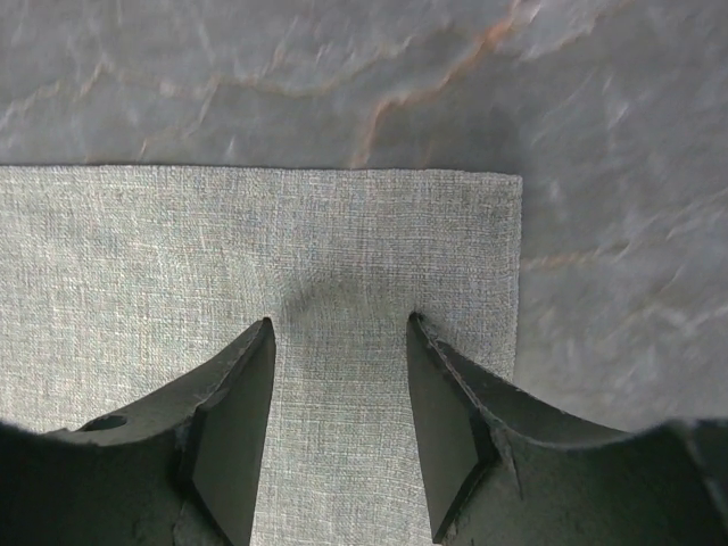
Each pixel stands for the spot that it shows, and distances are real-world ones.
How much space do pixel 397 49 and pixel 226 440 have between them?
0.383ft

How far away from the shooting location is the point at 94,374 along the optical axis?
17.5 cm

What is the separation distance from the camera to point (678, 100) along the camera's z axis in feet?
0.453

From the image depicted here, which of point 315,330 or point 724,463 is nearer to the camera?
point 724,463

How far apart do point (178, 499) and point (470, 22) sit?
0.139 m

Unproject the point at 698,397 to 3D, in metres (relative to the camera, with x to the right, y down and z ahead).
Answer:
(0.100, 0.037, 0.150)

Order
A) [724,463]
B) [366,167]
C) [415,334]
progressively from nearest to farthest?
[724,463] → [415,334] → [366,167]

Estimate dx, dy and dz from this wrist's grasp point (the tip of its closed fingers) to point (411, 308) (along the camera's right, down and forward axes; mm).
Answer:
(22, -6, 7)

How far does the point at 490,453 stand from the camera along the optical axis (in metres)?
0.066

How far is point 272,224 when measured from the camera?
0.158m

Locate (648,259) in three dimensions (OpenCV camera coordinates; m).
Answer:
(0.083, -0.004, 0.146)

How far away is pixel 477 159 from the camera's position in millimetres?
147

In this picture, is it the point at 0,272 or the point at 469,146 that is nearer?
the point at 469,146

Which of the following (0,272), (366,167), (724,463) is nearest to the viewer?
(724,463)

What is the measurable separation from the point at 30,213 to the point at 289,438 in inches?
4.75

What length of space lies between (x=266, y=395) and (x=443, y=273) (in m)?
0.064

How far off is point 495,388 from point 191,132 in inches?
4.79

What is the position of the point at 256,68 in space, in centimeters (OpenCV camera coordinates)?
(-3.3, -6.3, 15.0)

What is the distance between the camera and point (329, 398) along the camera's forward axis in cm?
16.5

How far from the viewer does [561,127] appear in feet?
0.468

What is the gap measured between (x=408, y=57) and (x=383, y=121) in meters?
0.019

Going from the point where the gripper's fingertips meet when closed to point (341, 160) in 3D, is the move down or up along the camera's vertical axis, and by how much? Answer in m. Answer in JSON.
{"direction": "up", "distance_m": 0.052}

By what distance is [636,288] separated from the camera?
147mm

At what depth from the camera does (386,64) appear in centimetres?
14.6

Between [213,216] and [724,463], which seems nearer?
[724,463]

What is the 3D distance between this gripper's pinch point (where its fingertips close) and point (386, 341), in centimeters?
1.8

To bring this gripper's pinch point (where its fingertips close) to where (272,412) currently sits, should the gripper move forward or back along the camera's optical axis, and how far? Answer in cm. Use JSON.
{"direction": "forward", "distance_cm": 1.9}
